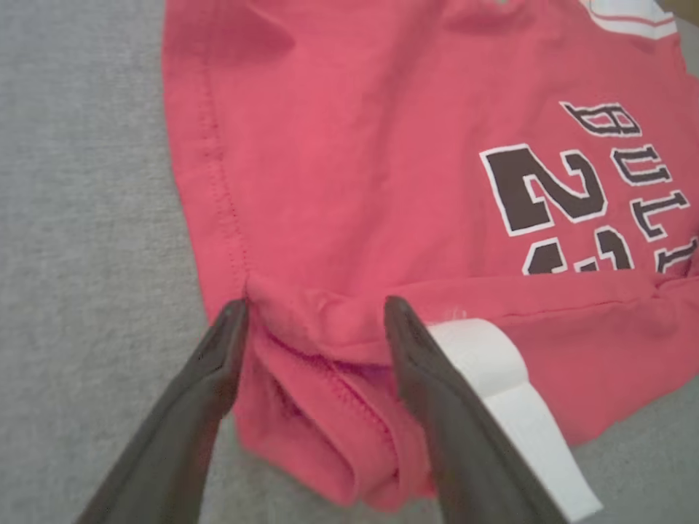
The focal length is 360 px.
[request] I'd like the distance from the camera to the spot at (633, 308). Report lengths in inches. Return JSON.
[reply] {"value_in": 6.5}
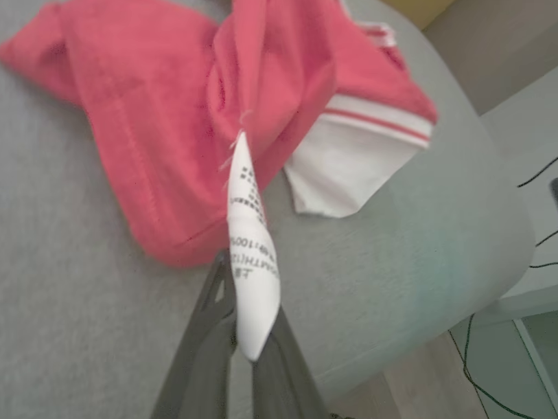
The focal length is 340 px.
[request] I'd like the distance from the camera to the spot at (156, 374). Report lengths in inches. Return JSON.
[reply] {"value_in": 6.2}
